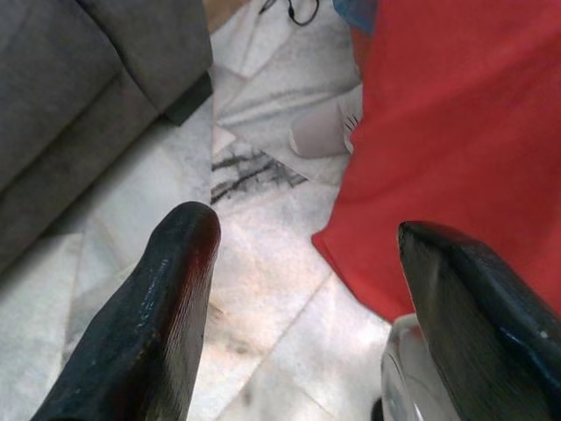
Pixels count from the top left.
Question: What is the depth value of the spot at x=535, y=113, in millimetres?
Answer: 251 millimetres

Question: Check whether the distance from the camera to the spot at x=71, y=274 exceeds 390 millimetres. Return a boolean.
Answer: True

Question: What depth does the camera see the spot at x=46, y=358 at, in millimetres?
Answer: 657 millimetres

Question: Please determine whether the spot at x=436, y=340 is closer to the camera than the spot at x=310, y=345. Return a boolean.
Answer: True

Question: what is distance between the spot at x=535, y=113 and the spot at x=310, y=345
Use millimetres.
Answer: 463 millimetres

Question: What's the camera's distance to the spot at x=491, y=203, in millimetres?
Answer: 324 millimetres

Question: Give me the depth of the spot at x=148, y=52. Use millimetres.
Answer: 623 millimetres

